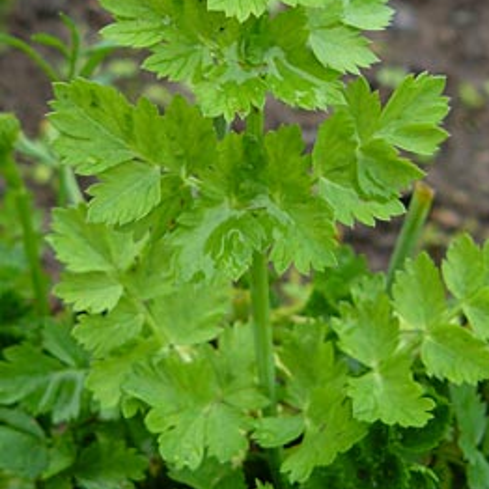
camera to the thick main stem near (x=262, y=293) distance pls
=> Approx. 70.4 cm.
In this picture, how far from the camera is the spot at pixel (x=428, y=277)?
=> Approx. 71.5 cm.
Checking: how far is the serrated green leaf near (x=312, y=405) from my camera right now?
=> Approx. 71.0 cm.
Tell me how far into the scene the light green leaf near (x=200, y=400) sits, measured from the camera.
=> Approx. 70.0 cm.
